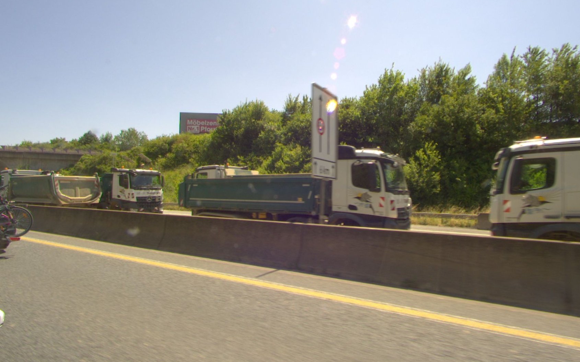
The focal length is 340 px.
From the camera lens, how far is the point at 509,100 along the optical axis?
89.3 feet

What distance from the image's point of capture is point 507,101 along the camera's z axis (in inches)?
1224

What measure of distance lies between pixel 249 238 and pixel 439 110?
2655 cm

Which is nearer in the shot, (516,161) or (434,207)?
(516,161)

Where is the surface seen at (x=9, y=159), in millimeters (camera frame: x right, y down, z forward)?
(-56388, -4223, 69930)

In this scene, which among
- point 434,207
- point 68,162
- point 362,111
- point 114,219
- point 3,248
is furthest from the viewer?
point 68,162

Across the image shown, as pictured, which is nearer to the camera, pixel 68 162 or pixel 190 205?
pixel 190 205

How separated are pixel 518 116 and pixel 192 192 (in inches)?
1202

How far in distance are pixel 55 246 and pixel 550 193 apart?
11.8 metres

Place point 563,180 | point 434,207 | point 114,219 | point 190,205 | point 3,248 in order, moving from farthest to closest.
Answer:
1. point 434,207
2. point 190,205
3. point 114,219
4. point 3,248
5. point 563,180

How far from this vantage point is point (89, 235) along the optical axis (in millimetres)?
10202

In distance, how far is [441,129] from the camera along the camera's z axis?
2852 centimetres

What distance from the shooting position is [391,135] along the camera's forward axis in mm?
32789

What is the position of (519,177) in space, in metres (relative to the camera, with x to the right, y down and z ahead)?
(5.17, -0.09, 7.41)

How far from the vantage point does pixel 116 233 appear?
955cm

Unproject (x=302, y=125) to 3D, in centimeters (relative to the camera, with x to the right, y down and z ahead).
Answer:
(140, -608, 3870)

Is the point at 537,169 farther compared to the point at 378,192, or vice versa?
the point at 378,192

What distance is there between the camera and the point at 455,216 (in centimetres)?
2099

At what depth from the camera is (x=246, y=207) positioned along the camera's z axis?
1200 cm

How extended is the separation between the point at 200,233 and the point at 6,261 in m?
3.72

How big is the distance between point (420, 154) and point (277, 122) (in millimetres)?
22756

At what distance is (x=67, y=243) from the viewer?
9.04 m

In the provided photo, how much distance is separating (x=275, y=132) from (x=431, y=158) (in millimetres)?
21721
